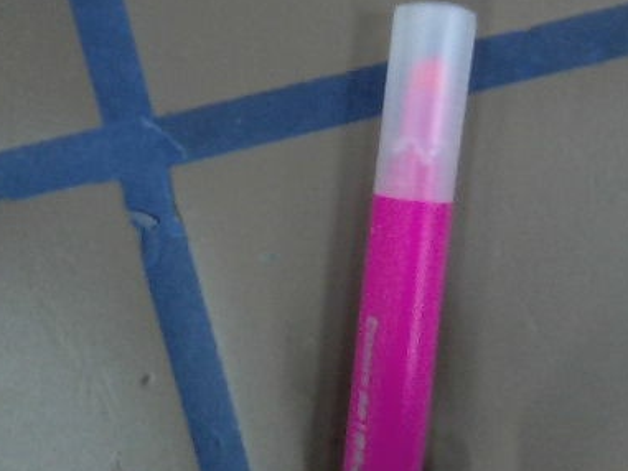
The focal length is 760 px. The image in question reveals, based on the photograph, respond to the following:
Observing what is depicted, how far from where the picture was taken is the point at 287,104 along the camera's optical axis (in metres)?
0.153

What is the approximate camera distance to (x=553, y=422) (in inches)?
6.33

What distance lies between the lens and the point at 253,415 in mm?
161

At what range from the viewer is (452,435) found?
0.161 metres

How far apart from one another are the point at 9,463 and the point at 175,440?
3.5cm

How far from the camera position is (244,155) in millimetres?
155

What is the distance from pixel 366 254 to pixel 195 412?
5.0cm

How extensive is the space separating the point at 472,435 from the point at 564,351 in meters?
0.027

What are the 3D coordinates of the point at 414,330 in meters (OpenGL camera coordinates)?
(0.019, -0.018, -0.145)

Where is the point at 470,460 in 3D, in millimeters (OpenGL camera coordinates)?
(34, -49, -162)

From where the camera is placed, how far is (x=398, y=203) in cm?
14.4

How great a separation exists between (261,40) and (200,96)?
0.016 m

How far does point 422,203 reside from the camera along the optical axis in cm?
14.3

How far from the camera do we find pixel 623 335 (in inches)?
6.24

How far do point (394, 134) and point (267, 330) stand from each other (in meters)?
0.048

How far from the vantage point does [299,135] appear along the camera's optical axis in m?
0.154

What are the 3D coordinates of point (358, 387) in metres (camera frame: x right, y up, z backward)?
(0.009, -0.030, -0.149)
